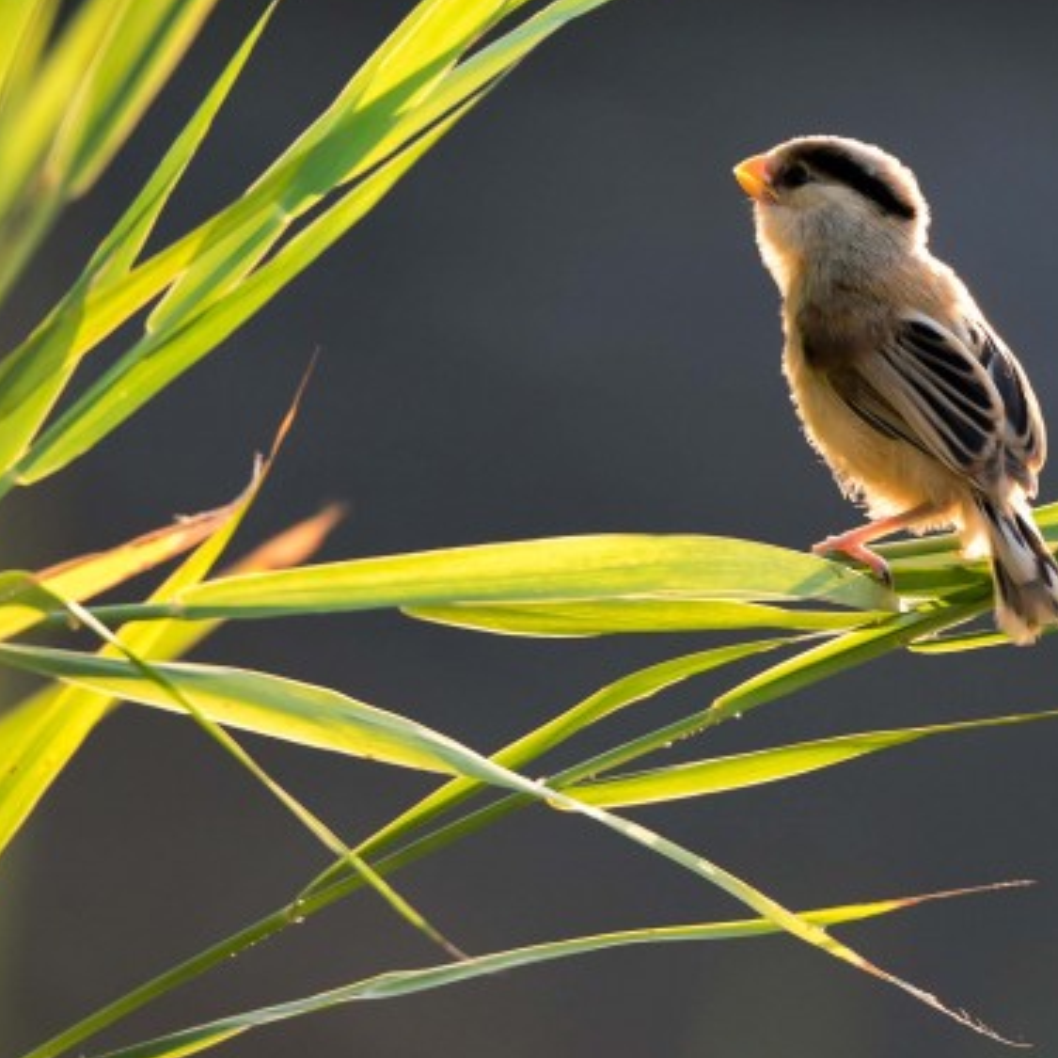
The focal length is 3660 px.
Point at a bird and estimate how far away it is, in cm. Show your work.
Pixel: (904, 373)
Endpoints: (785, 142), (1034, 639)
Size in pixels = √((1034 - 785)² + (639 - 142)²) = 556 px
Actual size ≈ 10.5 cm
Depth = focal length × actual size / size in pixels = 3660 × 10.5 / 556 = 69.1 cm
